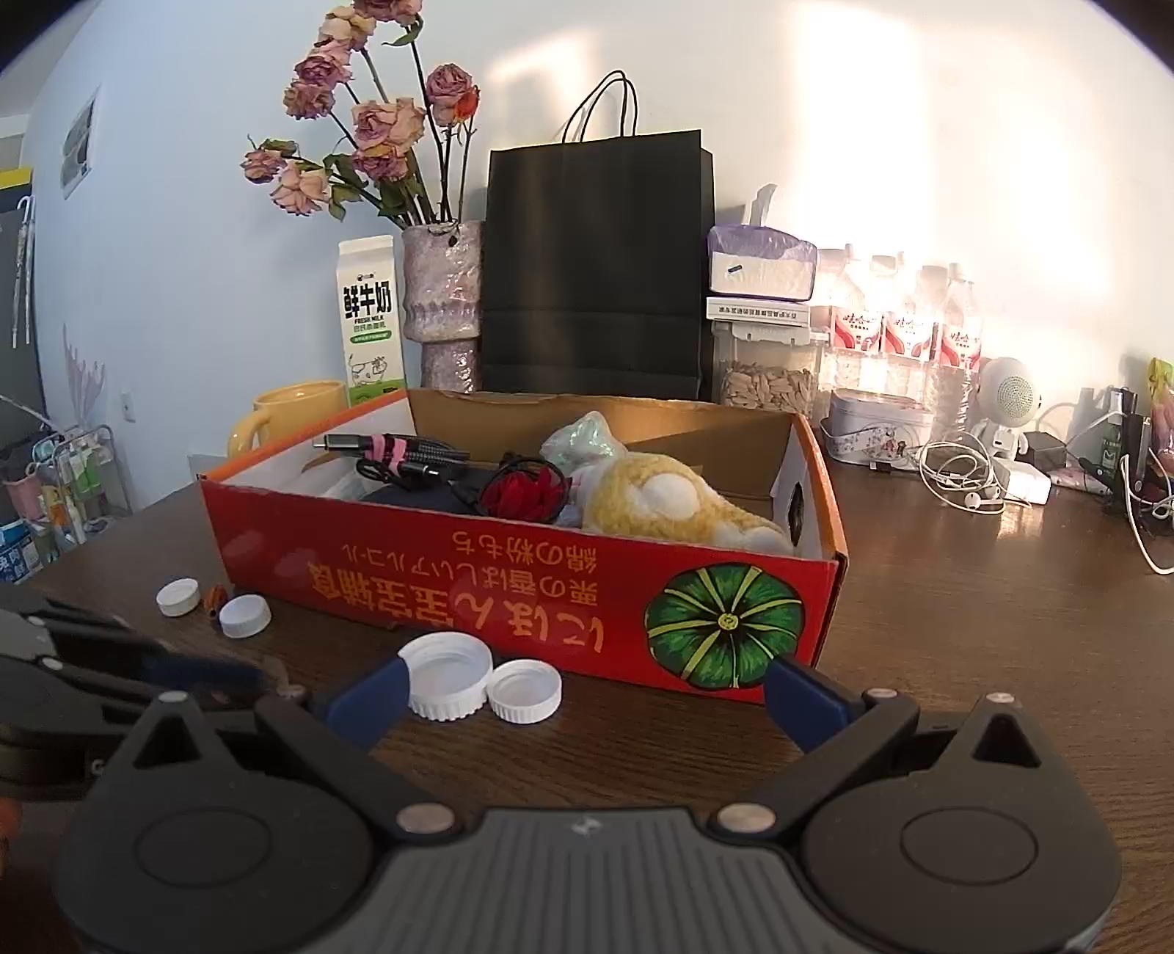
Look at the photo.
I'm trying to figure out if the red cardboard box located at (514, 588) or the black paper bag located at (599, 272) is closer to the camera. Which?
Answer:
The red cardboard box
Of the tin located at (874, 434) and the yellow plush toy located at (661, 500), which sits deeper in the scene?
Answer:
The tin
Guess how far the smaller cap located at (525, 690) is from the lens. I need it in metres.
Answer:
Approximately 0.207 m
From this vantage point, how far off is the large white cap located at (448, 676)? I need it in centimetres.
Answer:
Approximately 20.7 cm
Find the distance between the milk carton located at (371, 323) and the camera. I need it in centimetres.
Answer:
Approximately 58.6 cm
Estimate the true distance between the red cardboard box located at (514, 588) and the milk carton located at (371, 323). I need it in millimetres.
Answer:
Approximately 514 mm
